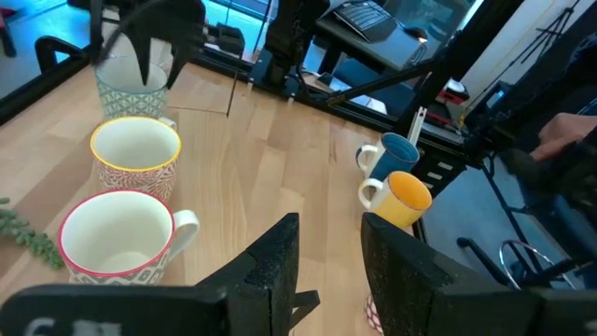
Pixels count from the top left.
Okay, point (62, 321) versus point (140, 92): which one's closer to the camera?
point (62, 321)

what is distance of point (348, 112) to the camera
84 cm

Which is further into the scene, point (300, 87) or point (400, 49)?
point (400, 49)

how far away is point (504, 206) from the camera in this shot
251 cm

